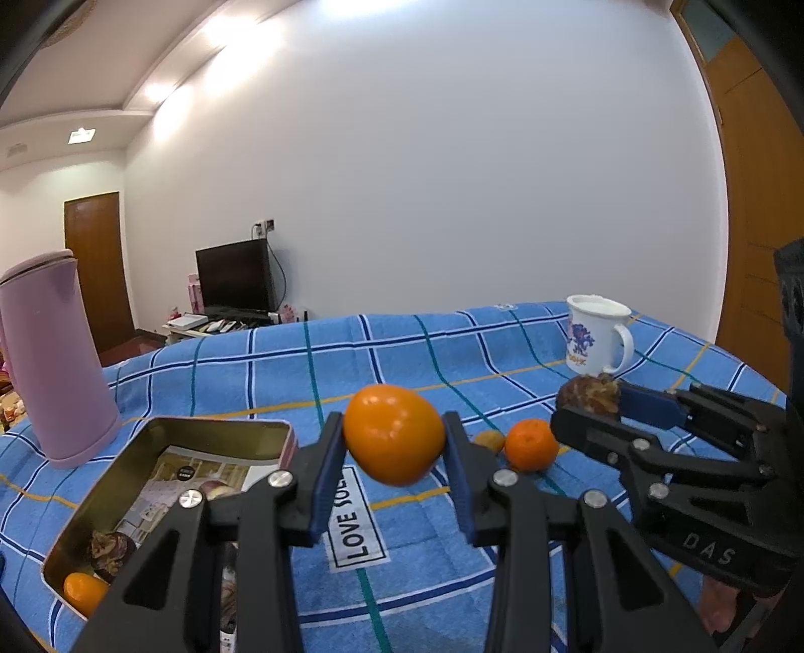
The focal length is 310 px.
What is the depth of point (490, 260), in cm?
126.9
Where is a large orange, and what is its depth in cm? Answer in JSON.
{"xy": [393, 434], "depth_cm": 9.6}
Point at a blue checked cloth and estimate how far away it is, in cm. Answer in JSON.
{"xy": [452, 362], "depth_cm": 40.4}
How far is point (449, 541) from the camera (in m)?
0.165
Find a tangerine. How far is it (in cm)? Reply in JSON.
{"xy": [529, 444], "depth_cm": 21.3}
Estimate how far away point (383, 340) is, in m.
0.404
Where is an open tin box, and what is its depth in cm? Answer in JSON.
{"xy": [166, 442], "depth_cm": 22.4}
